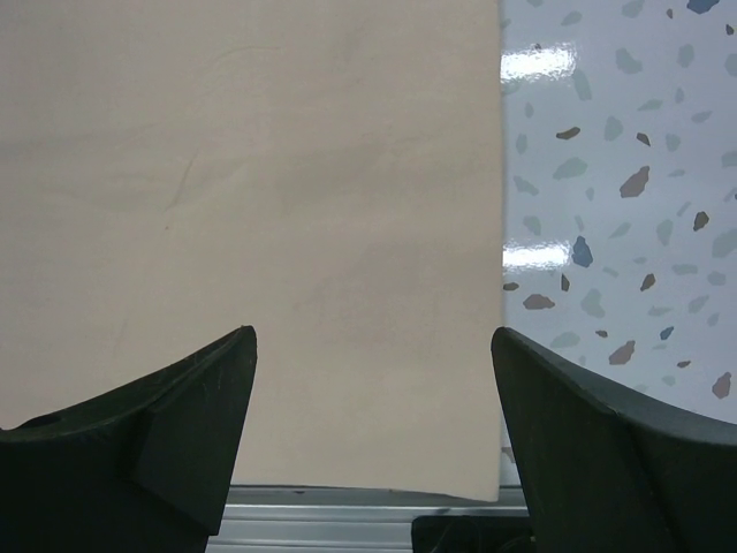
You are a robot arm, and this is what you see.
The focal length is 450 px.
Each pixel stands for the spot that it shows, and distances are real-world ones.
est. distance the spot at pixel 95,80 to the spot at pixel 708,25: 37.7 cm
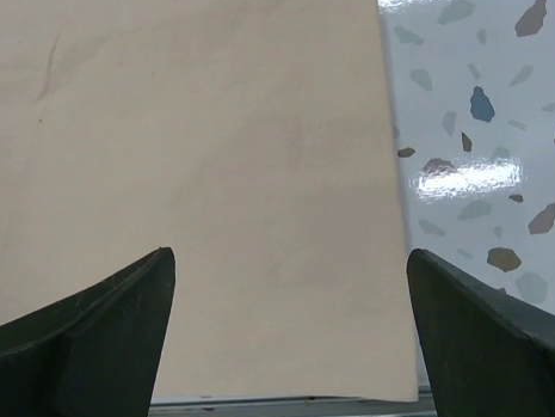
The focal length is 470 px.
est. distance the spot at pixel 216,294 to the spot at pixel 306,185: 10.5 cm
